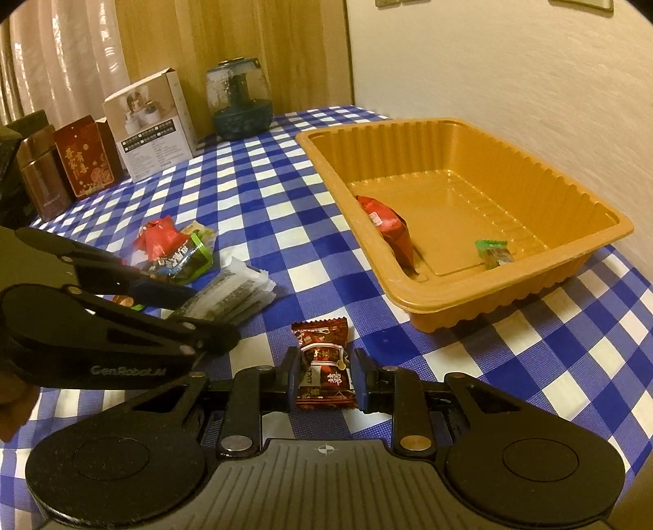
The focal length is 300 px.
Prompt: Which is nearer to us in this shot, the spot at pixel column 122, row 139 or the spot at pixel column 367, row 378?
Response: spot at pixel column 367, row 378

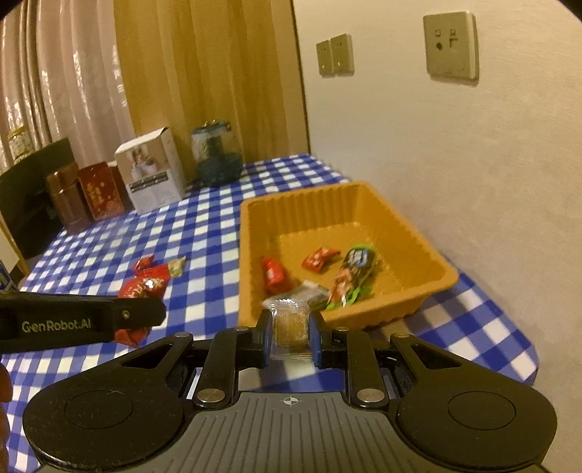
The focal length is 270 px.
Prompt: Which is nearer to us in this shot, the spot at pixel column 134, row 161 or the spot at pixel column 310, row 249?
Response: spot at pixel column 310, row 249

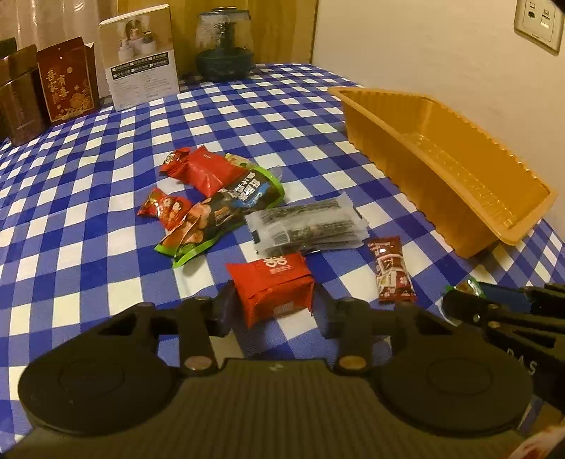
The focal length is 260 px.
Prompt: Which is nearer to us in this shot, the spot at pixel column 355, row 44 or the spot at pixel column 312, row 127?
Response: spot at pixel column 312, row 127

